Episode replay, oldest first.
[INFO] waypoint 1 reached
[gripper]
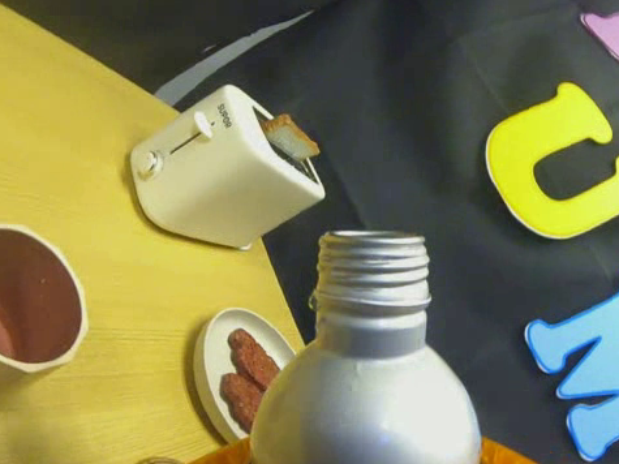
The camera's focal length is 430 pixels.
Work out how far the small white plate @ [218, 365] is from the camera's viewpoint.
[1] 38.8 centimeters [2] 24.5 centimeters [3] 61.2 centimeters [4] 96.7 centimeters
1

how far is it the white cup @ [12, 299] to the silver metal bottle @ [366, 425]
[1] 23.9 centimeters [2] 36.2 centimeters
1

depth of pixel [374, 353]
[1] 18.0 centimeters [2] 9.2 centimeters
2

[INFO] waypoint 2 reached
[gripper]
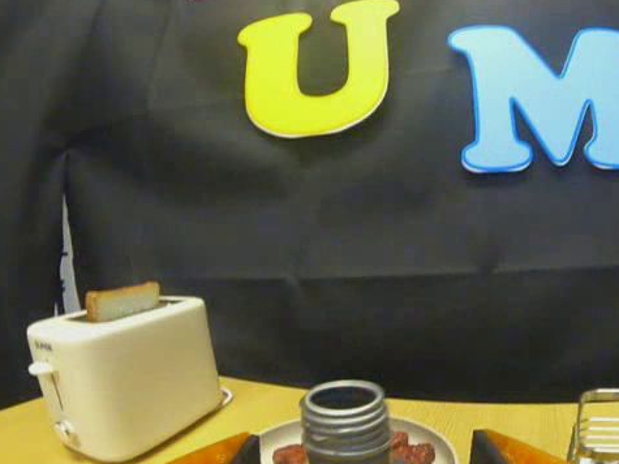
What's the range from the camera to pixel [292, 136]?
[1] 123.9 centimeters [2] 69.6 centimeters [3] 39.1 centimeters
2

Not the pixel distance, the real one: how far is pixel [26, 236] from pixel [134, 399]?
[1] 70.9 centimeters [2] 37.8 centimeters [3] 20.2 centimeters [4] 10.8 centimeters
1

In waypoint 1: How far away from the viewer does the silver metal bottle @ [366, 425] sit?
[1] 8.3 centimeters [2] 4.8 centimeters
1

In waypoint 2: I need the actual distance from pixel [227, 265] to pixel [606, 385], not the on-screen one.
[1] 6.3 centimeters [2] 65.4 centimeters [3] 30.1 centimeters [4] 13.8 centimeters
2

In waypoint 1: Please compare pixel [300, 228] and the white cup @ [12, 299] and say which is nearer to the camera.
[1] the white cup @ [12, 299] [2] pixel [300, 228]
1

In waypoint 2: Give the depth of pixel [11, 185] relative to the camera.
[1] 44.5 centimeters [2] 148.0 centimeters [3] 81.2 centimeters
3

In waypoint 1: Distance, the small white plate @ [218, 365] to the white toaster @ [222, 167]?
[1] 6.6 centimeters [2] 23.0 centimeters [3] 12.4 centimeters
2

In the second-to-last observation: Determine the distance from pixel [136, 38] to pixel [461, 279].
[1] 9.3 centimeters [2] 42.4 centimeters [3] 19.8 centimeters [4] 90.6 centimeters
4

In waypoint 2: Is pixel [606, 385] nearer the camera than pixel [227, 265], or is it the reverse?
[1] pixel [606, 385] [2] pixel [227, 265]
1

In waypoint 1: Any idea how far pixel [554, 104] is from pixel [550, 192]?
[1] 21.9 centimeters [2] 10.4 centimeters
1

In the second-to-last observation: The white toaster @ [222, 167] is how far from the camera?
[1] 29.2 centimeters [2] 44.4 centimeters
2

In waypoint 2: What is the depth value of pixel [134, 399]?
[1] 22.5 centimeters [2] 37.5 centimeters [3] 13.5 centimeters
2

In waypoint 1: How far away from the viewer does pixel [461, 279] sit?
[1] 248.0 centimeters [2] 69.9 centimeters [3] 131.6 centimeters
2

